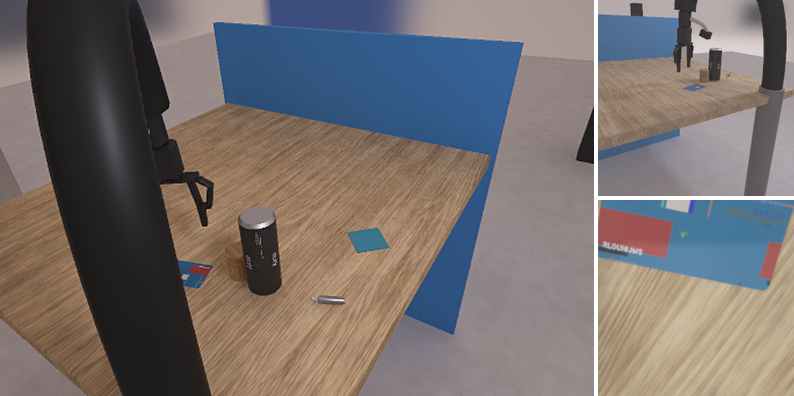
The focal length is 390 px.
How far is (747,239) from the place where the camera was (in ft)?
0.60

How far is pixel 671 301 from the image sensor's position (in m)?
0.20

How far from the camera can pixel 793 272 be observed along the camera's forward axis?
0.19 metres

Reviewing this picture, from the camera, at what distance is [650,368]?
0.683 ft

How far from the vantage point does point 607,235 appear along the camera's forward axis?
0.18 meters

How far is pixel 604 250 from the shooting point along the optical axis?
0.18 meters

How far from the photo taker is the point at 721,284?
192mm
